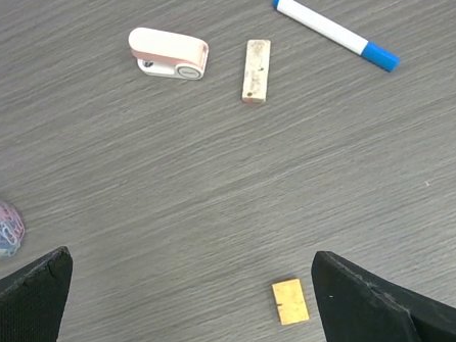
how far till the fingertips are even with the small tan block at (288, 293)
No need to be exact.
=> about 0.06 metres
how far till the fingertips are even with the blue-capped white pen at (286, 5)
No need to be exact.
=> about 0.28 metres
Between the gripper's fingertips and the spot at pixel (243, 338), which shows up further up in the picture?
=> the gripper's fingertips
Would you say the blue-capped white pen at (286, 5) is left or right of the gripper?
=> right
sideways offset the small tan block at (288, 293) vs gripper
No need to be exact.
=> right: 0.07 metres
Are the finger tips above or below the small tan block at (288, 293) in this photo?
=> above
